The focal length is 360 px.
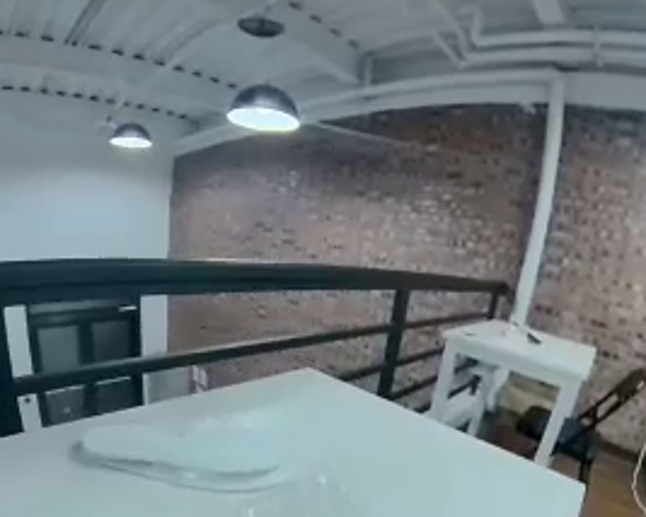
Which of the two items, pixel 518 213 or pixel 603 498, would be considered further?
pixel 518 213

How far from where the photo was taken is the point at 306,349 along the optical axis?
12.877 feet

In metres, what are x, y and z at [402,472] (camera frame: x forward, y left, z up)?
(0.422, -0.112, -0.275)

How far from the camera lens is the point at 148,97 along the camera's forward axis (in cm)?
477.4

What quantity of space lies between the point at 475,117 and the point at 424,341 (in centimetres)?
188.3

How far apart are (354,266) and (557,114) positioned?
2.19 meters

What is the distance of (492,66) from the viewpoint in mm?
2738

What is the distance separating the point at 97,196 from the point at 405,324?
517.4 centimetres

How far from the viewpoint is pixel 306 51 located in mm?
3081

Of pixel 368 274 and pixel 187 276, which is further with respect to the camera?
pixel 368 274

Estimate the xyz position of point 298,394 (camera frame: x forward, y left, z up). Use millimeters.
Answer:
(645, 43, -251)

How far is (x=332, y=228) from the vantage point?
380.8cm

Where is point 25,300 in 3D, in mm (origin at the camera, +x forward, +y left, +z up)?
(518, 507, -42)

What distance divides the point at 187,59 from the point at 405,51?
2191mm

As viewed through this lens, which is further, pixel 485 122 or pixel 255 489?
pixel 485 122

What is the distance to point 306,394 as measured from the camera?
2.129 feet

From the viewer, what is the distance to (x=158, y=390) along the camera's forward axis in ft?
17.73

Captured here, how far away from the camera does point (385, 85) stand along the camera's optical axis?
10.782ft

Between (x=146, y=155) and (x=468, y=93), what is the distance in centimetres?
462.2

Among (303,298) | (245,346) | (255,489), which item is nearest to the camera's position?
(255,489)

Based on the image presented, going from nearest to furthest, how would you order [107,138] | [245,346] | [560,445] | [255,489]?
[255,489], [245,346], [560,445], [107,138]

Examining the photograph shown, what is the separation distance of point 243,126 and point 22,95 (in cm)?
299.0

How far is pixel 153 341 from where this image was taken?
5.90 meters
